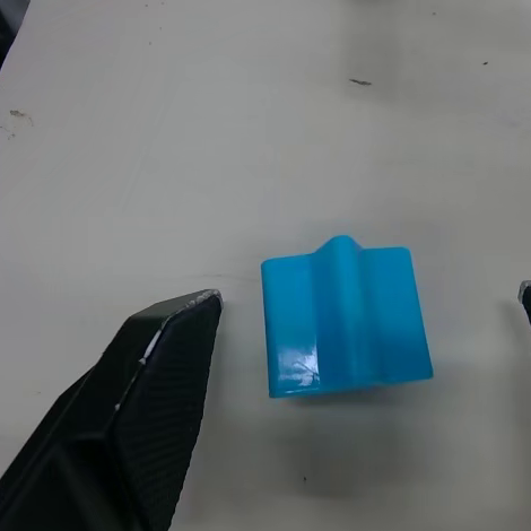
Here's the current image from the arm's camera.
Q: From this photo, how wide is the blue block at (344, 319)?
A: I'd say 0.031 metres.
